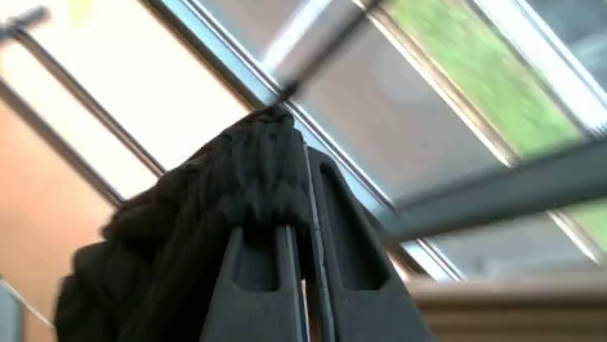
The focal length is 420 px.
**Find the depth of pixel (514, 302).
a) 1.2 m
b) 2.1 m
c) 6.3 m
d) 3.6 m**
a

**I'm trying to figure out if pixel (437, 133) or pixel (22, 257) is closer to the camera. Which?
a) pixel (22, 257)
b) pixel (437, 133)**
a

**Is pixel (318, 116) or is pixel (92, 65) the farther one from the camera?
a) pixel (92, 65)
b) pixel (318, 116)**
b

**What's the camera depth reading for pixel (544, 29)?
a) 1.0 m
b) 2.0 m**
a

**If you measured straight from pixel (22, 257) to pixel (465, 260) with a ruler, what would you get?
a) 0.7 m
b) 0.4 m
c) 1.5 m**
c

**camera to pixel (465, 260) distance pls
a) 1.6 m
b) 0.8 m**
a

